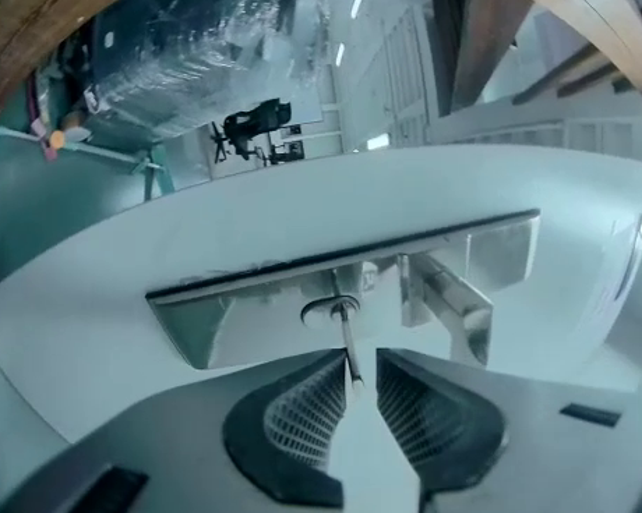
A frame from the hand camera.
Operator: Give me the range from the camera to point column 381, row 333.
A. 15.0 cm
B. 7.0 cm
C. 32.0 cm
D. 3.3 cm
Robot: A. 15.0 cm
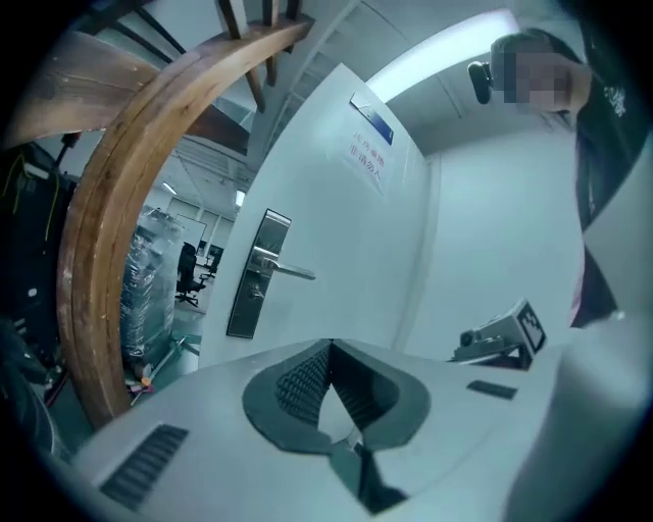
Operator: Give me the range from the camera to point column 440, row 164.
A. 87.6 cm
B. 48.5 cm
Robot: A. 87.6 cm
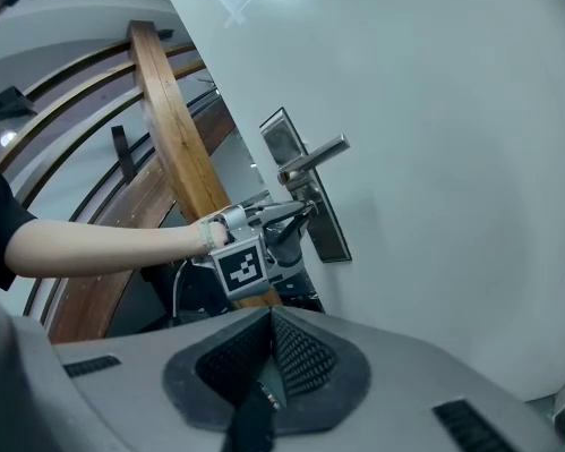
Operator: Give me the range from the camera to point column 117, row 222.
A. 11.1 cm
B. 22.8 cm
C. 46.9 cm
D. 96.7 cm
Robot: C. 46.9 cm
